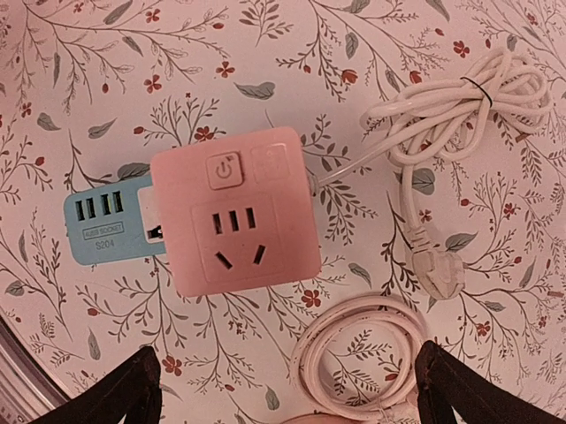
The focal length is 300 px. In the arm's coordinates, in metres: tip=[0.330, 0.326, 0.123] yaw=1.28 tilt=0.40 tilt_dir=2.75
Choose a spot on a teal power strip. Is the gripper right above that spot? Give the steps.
Teal power strip: at (107, 231)
Spot straight below the gripper: (279, 282)
Gap right in the picture ≈ -0.109 m
Gap up in the picture ≈ 0.040 m
Picture right, in the arm's axes = (cos(yaw), sin(yaw)) = (cos(1.28), sin(1.28)) = (0.287, 0.958)
Picture up, in the arm's axes = (-sin(yaw), cos(yaw)) = (-0.958, 0.287)
Move = gap right × picture right + gap up × picture up = -0.109 × (0.287, 0.958) + 0.040 × (-0.958, 0.287) = (-0.070, -0.093) m
Goal = tip + move = (0.330, 0.326) + (-0.070, -0.093) = (0.260, 0.233) m
Length of the move = √((-0.070)² + (-0.093)²) = 0.116 m
Lined up (within 0.02 m)? 0.116 ≥ 0.02, so no
